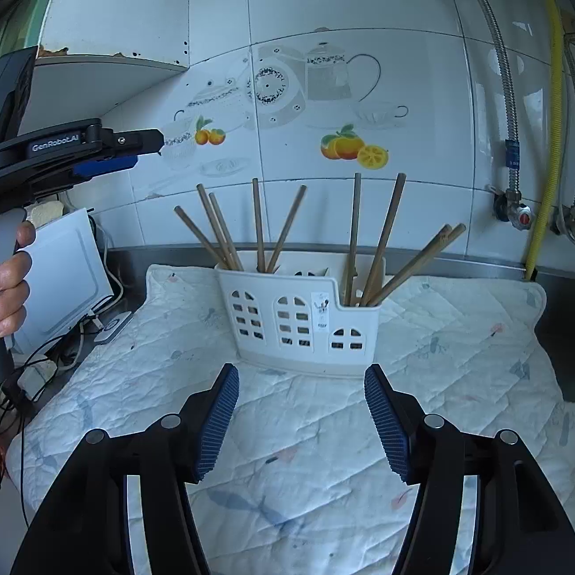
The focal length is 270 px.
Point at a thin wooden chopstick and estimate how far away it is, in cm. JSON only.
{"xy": [301, 190], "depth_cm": 39.3}
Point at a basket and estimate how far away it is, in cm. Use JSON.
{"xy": [289, 320], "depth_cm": 31.3}
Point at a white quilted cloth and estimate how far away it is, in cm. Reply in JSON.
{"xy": [301, 492], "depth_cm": 21.1}
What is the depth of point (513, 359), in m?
0.310
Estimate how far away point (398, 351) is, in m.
0.369
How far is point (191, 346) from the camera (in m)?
0.413
